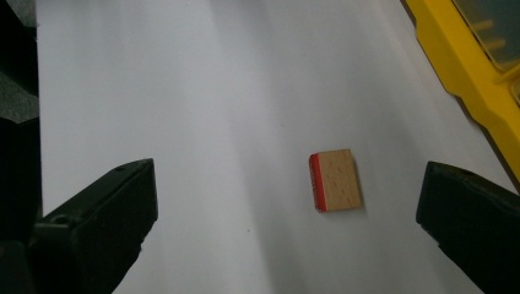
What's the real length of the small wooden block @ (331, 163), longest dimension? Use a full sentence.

The longest measurement of the small wooden block @ (331, 163) is around 1.4 in.

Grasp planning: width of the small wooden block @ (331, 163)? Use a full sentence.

The width of the small wooden block @ (331, 163) is 1.0 in.

